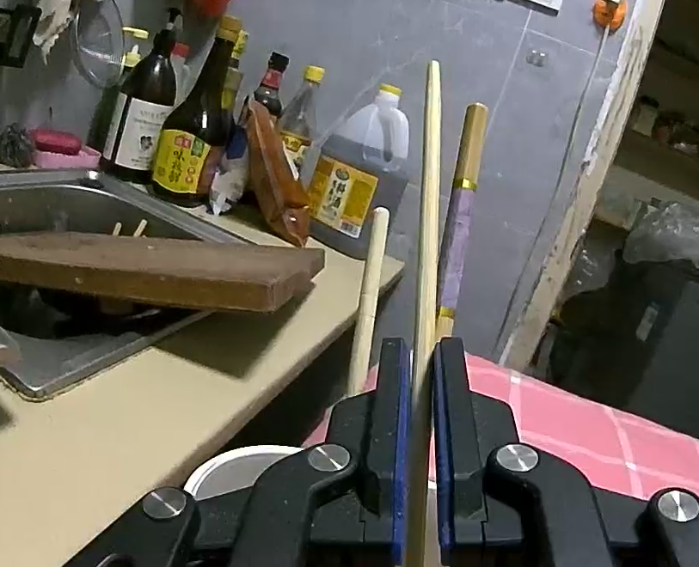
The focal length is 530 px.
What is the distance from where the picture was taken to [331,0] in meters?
0.789

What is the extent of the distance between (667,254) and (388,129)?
898 millimetres

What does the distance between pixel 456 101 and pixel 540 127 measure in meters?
0.138

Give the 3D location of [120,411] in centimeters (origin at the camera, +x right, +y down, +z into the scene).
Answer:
(-13.6, 7.8, 28.7)

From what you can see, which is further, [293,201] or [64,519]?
[293,201]

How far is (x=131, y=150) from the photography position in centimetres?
70.3

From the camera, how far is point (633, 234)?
138.3 centimetres

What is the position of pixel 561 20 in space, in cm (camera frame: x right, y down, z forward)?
(32.3, -40.5, 69.6)

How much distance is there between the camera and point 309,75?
0.790 metres

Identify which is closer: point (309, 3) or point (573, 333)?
point (309, 3)

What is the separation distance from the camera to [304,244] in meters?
0.741

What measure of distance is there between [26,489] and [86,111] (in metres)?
0.705

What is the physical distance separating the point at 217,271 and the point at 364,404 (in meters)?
0.283

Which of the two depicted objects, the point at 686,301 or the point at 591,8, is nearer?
the point at 591,8

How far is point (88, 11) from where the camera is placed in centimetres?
63.7

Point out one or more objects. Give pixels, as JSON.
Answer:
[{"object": "round white holder", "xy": [240, 467]}, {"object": "long pale wooden chopstick", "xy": [429, 191]}]

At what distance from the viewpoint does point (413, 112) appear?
78.9cm

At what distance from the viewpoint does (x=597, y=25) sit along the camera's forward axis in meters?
0.682
